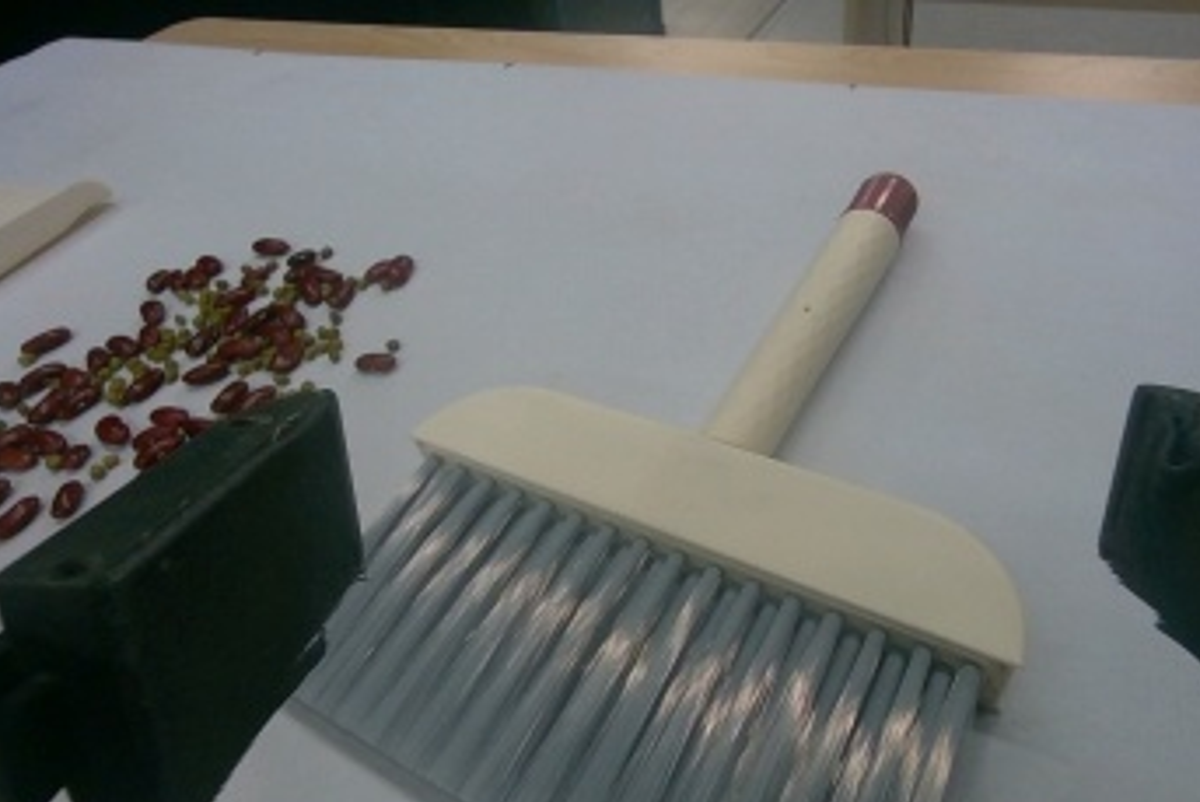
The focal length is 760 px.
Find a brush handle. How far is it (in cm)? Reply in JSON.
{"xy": [771, 390], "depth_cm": 21.5}
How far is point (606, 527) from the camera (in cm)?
19.1
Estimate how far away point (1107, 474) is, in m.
0.201
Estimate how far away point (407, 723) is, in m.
0.173
